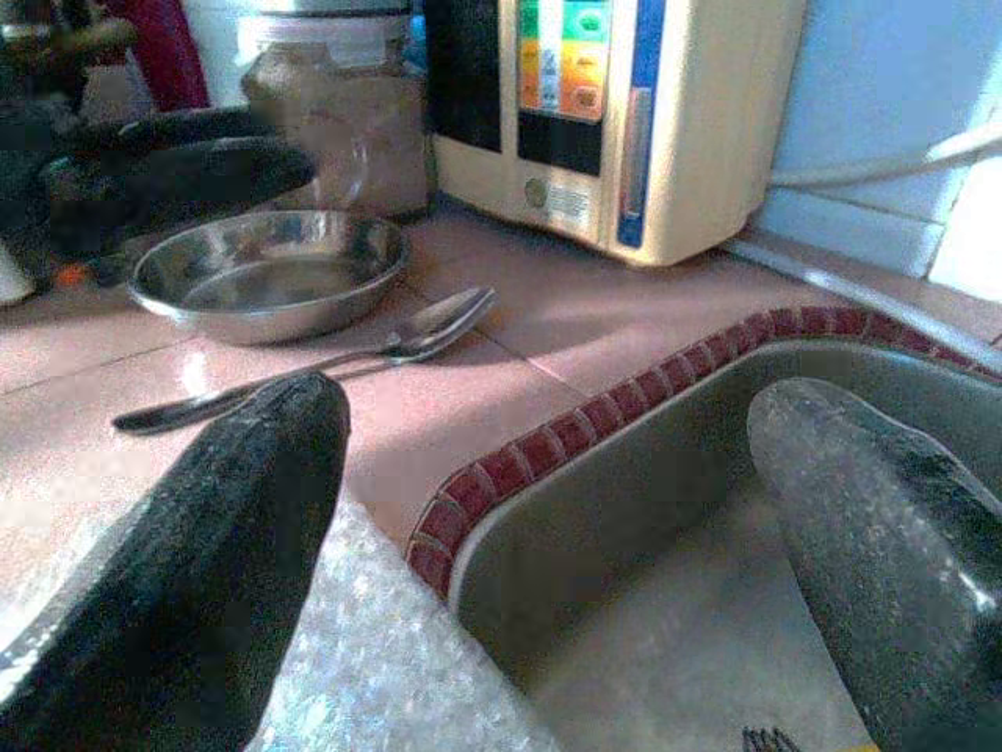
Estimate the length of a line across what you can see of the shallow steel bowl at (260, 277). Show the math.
Physical size ≈ 15.1 cm
Edges: (128, 282), (399, 273)
Apparent size = √((399 - 128)² + (282 - 273)²) = 271 px
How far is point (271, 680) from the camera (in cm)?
7.2
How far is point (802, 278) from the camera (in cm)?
40.0
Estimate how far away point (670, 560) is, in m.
0.380
